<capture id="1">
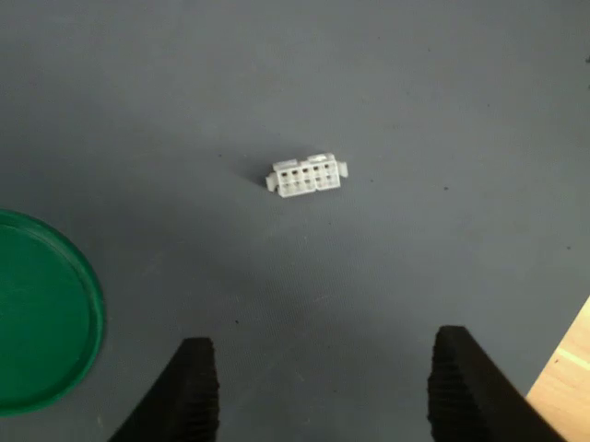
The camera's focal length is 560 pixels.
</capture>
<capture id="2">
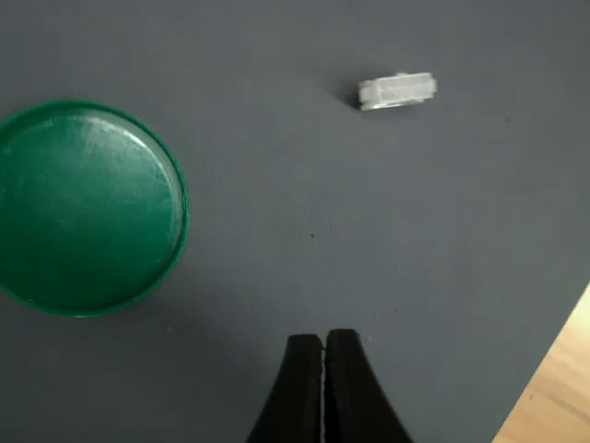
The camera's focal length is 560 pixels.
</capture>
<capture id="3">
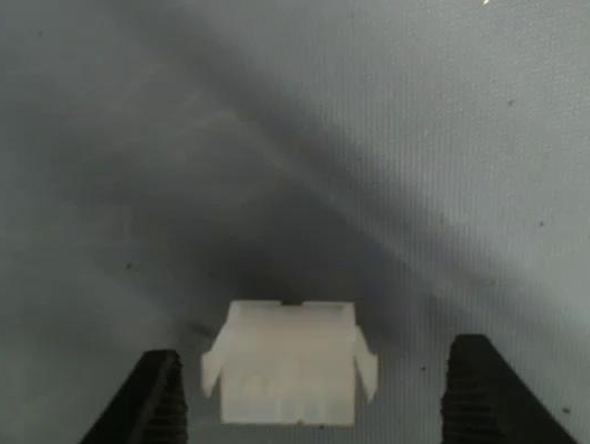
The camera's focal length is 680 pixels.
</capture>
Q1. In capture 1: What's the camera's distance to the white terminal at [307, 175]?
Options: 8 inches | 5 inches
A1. 8 inches

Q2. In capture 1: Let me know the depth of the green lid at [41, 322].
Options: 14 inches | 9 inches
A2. 9 inches

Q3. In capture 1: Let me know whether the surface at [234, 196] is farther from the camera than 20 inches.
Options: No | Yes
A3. No

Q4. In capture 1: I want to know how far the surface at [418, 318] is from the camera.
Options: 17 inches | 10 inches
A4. 10 inches

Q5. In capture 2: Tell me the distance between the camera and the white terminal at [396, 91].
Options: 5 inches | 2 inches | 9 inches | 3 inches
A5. 9 inches

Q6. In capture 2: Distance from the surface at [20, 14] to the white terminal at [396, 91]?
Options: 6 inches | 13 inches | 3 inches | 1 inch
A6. 6 inches

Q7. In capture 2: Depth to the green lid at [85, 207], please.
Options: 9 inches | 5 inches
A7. 9 inches

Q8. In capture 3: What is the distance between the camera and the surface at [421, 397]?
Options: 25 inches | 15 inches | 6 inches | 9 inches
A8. 6 inches

